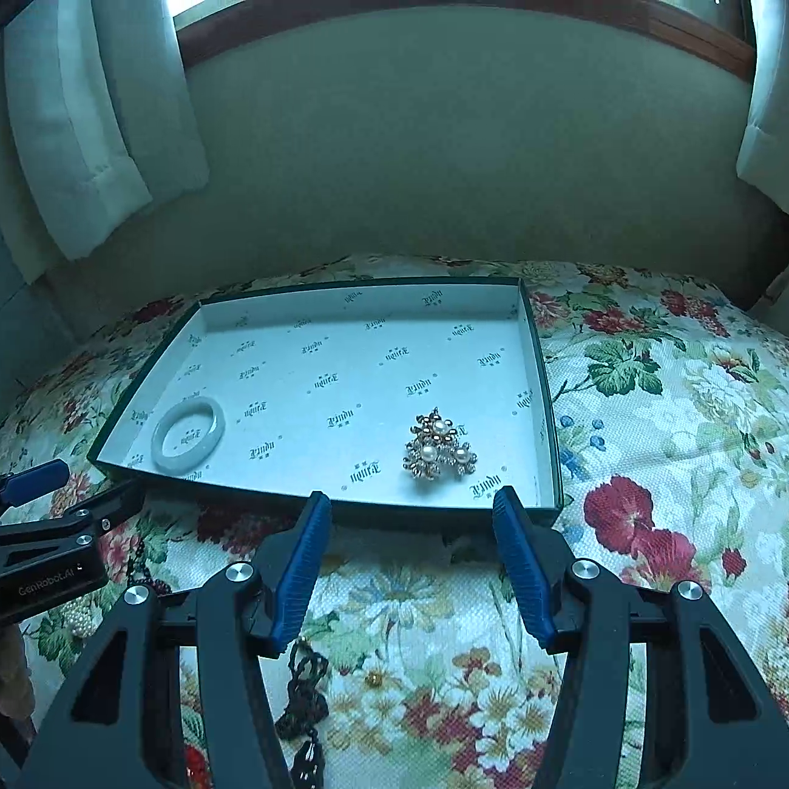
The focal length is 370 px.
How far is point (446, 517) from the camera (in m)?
0.170
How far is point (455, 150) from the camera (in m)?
0.391
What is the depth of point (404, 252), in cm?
50.3
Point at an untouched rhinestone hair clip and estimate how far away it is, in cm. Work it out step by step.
Position in the image: (437, 448)
Endpoints: (410, 471), (457, 434)
Size in the image = sqrt((457 - 410)^2 + (471 - 434)^2) = 60 px
Real size: about 3.5 cm
Depth = focal length * real size / size in the image = 370 * 3.5 / 60 = 21.6 cm
